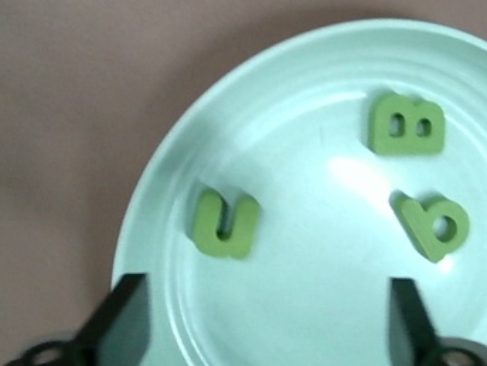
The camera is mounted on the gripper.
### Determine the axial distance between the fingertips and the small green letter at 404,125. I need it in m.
around 0.061 m

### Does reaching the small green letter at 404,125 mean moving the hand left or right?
right

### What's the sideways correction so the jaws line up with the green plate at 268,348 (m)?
0.004 m left

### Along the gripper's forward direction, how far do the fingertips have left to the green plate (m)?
around 0.055 m

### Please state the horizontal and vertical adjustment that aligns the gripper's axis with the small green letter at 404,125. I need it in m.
0.051 m right / 0.050 m up

